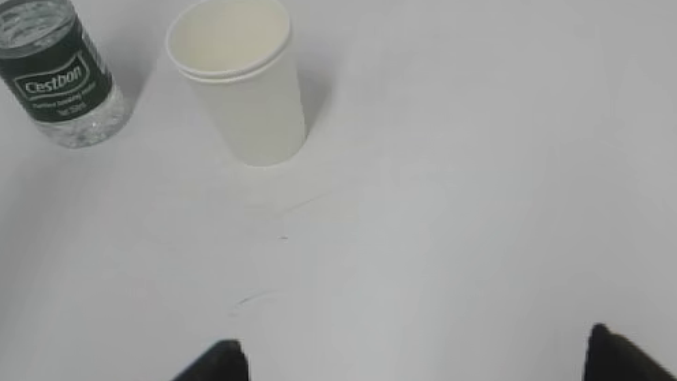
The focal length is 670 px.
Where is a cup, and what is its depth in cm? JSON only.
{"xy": [229, 41], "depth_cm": 40.8}
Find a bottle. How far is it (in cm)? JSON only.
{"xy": [38, 47], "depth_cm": 39.5}
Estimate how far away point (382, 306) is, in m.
0.380
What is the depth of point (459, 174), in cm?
43.2
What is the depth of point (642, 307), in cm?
37.0
